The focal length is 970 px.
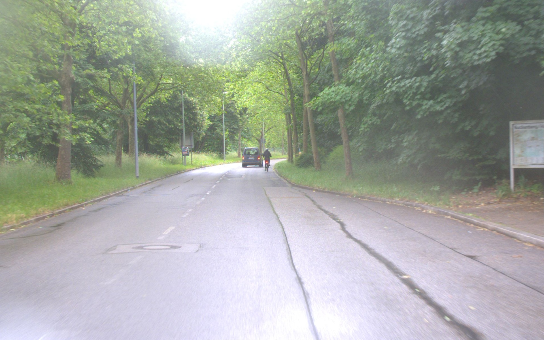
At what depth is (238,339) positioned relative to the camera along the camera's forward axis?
790 centimetres

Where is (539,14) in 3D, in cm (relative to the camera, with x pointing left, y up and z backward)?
(-603, 338, -2172)

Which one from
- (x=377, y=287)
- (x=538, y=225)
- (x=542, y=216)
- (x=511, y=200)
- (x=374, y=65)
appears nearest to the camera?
(x=377, y=287)

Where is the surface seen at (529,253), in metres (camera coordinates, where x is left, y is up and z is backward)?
(-3.78, -1.26, -14.16)

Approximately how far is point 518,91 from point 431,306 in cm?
1433

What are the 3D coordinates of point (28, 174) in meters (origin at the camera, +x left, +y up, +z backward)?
(8.33, -0.26, -33.50)

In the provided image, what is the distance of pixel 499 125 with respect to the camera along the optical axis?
2437 centimetres

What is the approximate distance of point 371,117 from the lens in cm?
3410

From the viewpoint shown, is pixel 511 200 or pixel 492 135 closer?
pixel 511 200

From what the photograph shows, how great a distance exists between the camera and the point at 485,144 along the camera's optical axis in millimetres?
25000

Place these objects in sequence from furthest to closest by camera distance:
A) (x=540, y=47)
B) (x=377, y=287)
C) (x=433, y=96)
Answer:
(x=433, y=96), (x=540, y=47), (x=377, y=287)

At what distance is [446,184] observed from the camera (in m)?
29.0

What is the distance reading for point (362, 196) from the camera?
31679 millimetres

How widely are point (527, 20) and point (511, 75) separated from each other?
7.75 ft

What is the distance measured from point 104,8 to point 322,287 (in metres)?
29.9

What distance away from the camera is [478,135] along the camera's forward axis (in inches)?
968

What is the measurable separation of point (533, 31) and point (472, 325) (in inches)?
561

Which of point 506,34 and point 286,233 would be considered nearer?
point 286,233

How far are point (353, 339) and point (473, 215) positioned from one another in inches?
505

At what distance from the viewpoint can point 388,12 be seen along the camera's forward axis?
28.9 metres

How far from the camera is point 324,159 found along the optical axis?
163 ft

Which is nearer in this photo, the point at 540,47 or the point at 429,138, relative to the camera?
the point at 540,47

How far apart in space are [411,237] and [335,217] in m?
5.55
